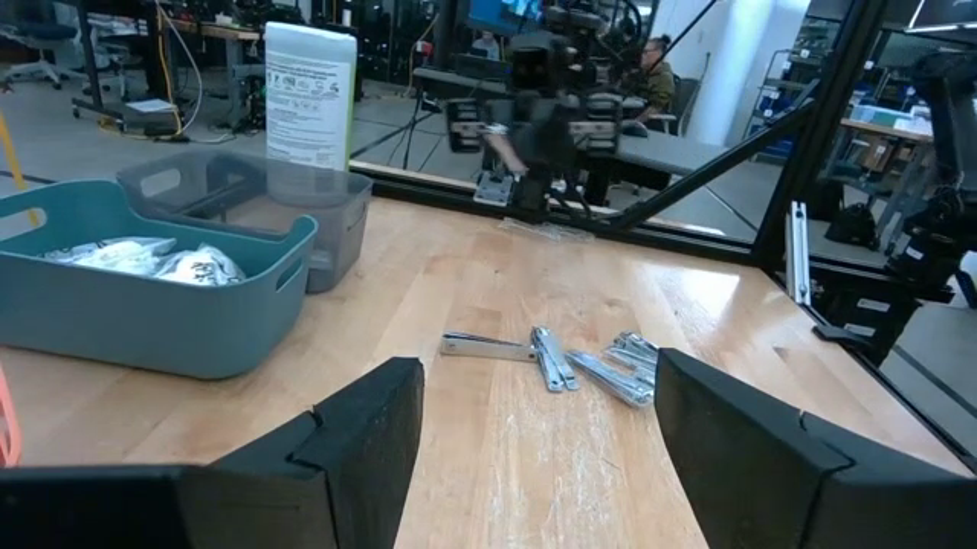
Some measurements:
- the teal bin located at x=133, y=321 L/R of the jaws: Left
- fingers to the teal bin located at x=133, y=321 forward along the tool axis: 171 millimeters
